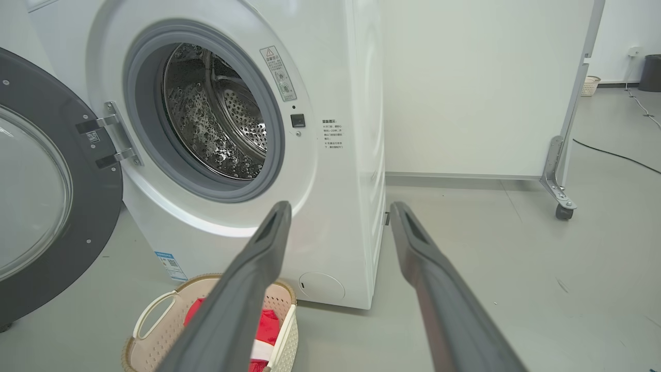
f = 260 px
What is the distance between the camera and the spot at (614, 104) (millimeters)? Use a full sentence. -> The estimated depth of the spot at (614, 104) from the camera is 1827 millimeters.
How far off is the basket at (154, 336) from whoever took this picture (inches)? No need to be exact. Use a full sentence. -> The basket at (154, 336) has a depth from the camera of 19 inches.
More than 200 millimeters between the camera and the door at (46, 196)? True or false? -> True.
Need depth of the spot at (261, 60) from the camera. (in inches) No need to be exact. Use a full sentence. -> The spot at (261, 60) is at a depth of 15 inches.
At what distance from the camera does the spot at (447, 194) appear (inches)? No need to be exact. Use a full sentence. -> In this image, the depth of the spot at (447, 194) is roughly 42 inches.
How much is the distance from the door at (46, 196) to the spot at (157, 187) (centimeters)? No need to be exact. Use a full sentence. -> Going straight from the door at (46, 196) to the spot at (157, 187) covers 19 centimeters.
